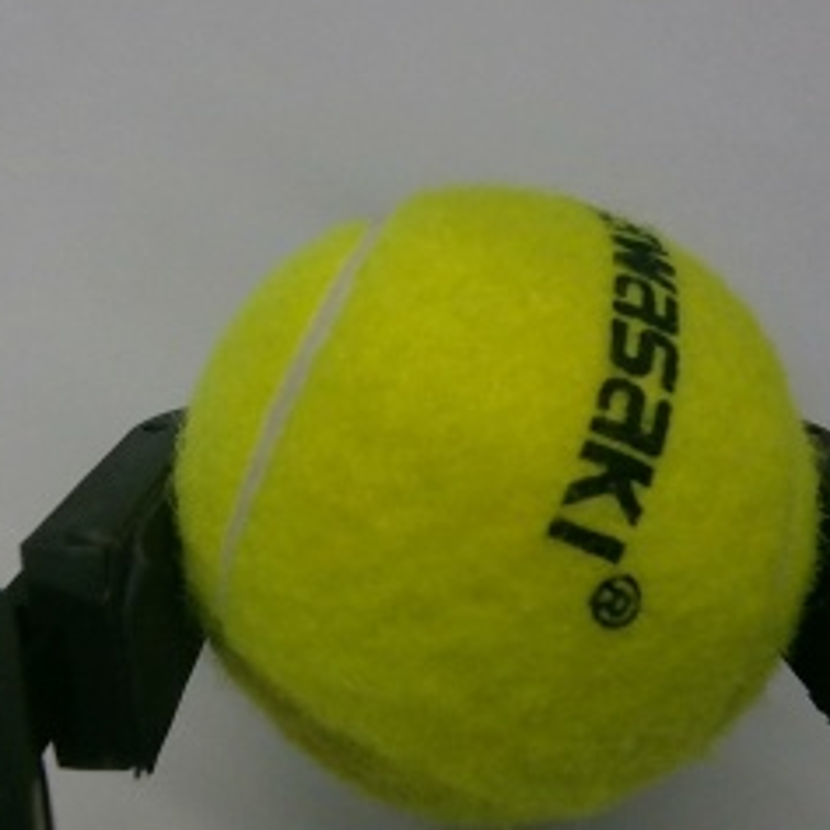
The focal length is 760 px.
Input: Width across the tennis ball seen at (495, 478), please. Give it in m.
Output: About 0.059 m across.
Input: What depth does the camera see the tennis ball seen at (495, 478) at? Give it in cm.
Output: Estimated at 6.0 cm.
